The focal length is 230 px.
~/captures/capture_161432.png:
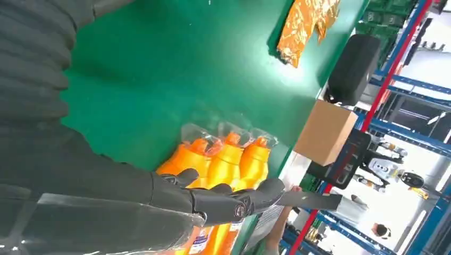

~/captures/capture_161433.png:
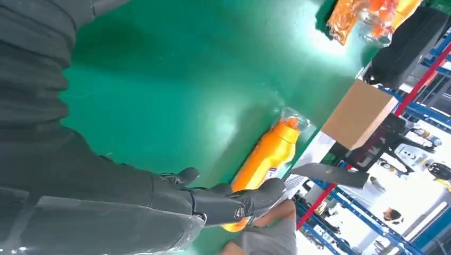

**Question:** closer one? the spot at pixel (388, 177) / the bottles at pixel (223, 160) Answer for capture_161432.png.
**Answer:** Looks like the bottles at pixel (223, 160).

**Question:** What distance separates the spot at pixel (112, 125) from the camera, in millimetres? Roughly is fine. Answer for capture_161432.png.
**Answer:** 219 mm from the camera.

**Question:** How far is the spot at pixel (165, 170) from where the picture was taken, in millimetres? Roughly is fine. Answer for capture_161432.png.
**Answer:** It's 285 mm away.

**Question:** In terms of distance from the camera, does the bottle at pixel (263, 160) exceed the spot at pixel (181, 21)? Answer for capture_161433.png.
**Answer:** Yes.

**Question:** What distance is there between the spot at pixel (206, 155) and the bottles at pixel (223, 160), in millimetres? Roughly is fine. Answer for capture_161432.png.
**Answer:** About 54 mm apart.

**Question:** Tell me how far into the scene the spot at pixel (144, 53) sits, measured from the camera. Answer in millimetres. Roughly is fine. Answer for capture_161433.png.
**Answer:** The camera is 181 mm from the spot at pixel (144, 53).

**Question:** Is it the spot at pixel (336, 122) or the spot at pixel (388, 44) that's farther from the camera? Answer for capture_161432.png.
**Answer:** The spot at pixel (388, 44).

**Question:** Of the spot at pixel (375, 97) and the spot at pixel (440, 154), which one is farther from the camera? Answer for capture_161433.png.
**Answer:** The farther one is the spot at pixel (440, 154).

